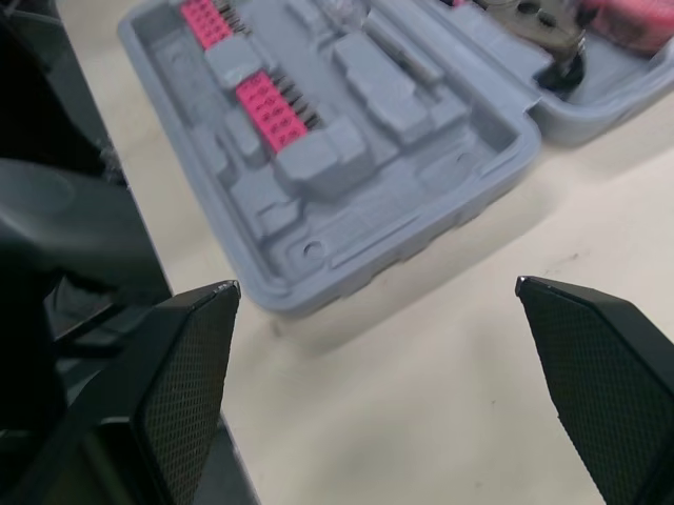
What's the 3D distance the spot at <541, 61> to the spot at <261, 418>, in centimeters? ~17.3 cm.
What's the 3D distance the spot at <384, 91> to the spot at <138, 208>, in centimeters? ~12.3 cm.
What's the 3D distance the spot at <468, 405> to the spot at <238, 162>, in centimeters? ~13.0 cm.
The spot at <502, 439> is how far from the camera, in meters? ~0.124 m.
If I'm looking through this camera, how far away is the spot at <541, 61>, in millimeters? ~166 mm.
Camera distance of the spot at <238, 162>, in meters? ~0.179 m.
